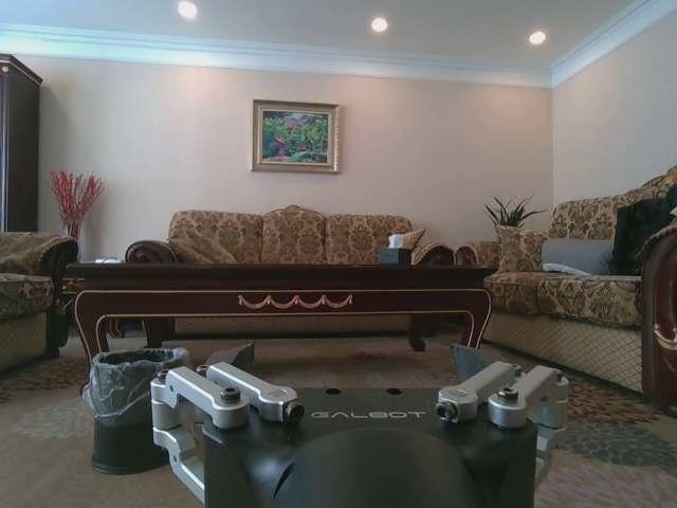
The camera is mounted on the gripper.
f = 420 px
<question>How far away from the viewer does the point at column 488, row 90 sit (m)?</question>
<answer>4.057</answer>
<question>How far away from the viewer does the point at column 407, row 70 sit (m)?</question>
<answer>3.944</answer>
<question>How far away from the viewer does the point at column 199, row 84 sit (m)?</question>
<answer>3.690</answer>
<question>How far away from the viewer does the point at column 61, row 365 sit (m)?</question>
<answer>2.039</answer>
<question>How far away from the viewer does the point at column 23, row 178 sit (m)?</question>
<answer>3.267</answer>
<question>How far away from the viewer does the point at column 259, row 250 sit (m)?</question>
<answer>3.423</answer>
